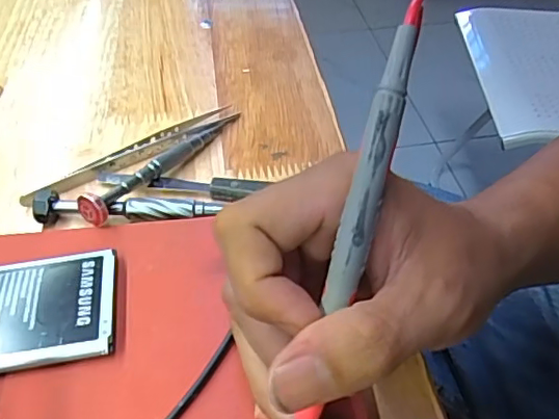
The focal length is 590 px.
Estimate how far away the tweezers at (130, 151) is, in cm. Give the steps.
Edge pixels: (21, 205), (230, 110)
Real span across the line of sight: about 13.1 cm
Span in the image = sqrt((230 - 21)^2 + (205 - 110)^2) = 230 px
Depth = focal length * real span / span in the image = 590 * 13.1 / 230 = 33.6 cm
